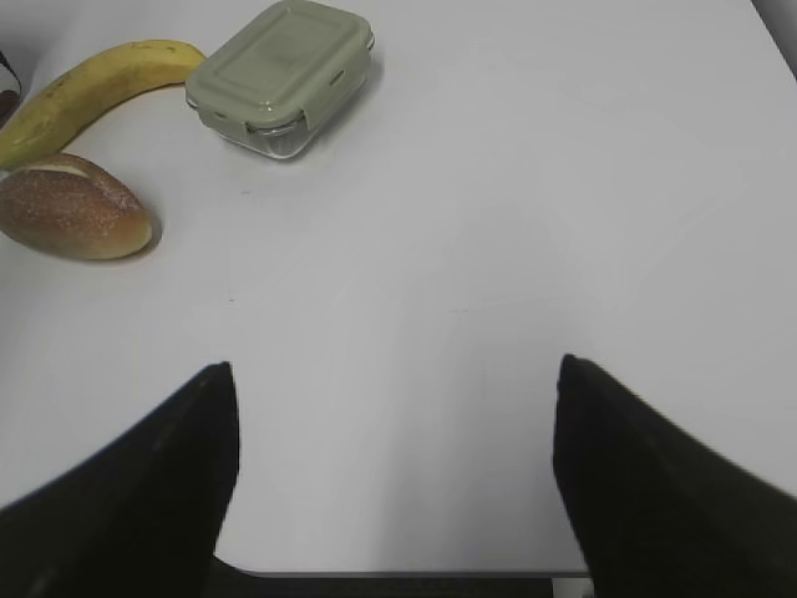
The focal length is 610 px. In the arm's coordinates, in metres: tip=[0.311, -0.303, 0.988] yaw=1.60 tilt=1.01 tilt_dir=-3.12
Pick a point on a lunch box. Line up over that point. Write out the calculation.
Lunch box: pixel (282, 75)
Going straight down, the gripper lands at: (385, 571)
Gap right in the image ≈ -0.072 m
Gap up in the image ≈ 0.327 m
Image right, in the arm's axes = (cos(yaw), sin(yaw)) = (cos(1.60), sin(1.60)) = (-0.029, 1.000)
Image up, in the arm's axes = (-sin(yaw), cos(yaw)) = (-1.000, -0.029)
Move = gap right × image right + gap up × image up = -0.072 × (-0.029, 1.000) + 0.327 × (-1.000, -0.029) = (-0.325, -0.081) m
New position = tip + move = (0.311, -0.303) + (-0.325, -0.081) = (-0.014, -0.384) m
Distance to move = √((-0.325)² + (-0.081)²) = 0.335 m
Lined up before moving (within 0.02 m)? 0.335 ≥ 0.02, so no
